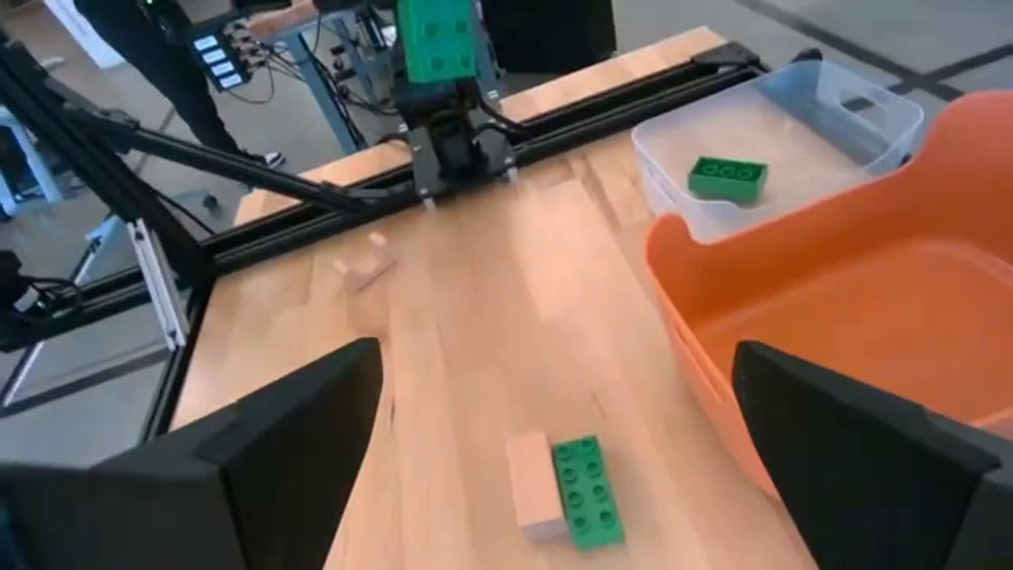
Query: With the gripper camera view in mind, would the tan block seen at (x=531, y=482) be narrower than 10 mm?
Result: No
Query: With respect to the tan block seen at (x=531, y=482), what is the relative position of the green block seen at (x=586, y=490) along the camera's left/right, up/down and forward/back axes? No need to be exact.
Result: Right: 35 mm, down: 3 mm, back: 5 mm
